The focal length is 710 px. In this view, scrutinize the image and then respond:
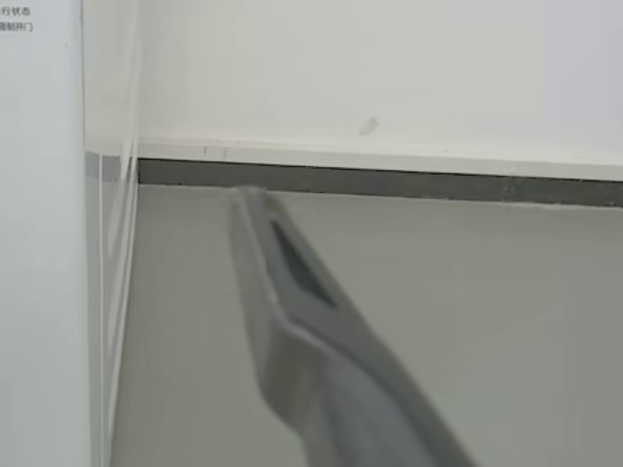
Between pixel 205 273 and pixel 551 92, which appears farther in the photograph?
pixel 551 92

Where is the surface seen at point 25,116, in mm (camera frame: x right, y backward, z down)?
(-120, -288, -50)

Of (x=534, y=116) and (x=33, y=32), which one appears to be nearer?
(x=33, y=32)

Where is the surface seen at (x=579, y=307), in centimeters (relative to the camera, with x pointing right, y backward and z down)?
(29.0, -94.9, 8.1)

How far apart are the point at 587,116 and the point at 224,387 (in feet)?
1.98

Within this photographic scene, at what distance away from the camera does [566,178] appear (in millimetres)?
1092

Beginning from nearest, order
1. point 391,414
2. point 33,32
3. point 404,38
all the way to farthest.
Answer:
point 391,414 → point 33,32 → point 404,38

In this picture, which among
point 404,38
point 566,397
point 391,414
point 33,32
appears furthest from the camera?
point 404,38

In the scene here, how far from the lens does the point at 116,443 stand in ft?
2.22

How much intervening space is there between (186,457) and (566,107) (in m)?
0.67

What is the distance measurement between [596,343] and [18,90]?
0.76 m

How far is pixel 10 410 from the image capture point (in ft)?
1.32

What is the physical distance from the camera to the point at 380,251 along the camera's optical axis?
38.60 inches

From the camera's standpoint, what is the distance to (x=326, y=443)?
84 mm

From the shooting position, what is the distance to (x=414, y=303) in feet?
2.99

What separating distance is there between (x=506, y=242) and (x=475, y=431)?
333mm

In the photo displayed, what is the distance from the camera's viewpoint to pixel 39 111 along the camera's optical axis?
0.29m

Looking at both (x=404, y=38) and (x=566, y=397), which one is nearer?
(x=566, y=397)

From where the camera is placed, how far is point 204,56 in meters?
0.93

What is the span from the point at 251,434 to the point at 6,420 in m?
0.34

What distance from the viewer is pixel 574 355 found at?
0.88m

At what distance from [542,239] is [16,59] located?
34.57 inches

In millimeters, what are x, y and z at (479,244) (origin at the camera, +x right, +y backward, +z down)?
(202, -1020, 10)
